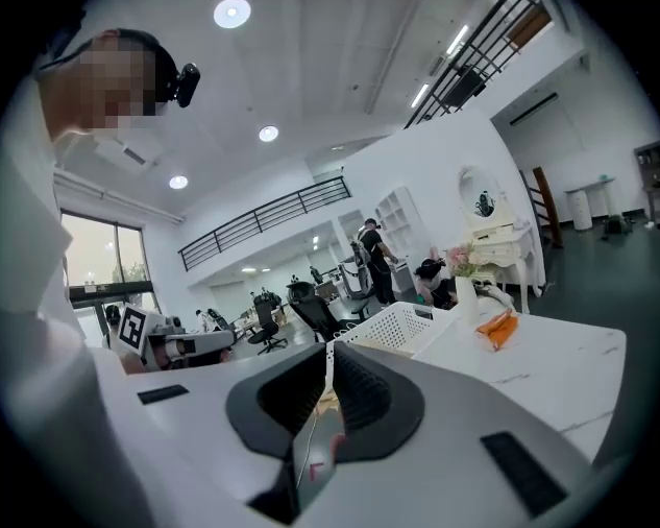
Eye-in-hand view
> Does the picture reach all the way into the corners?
No, the corners are dark.
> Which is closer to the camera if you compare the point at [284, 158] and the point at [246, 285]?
point at [284, 158]
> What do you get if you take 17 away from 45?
Taking 17 away from 45 leaves 28.
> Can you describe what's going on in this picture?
A wide-angle view from a gripper shows a bright, white-walled room with a marble-patterned table, a white basket, office chairs and several people at work.
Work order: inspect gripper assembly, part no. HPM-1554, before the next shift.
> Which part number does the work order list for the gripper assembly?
The work order lists part number HPM-1554.
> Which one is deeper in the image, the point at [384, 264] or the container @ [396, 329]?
point at [384, 264]
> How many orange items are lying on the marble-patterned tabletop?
One.
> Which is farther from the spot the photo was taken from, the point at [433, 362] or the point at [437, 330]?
point at [437, 330]
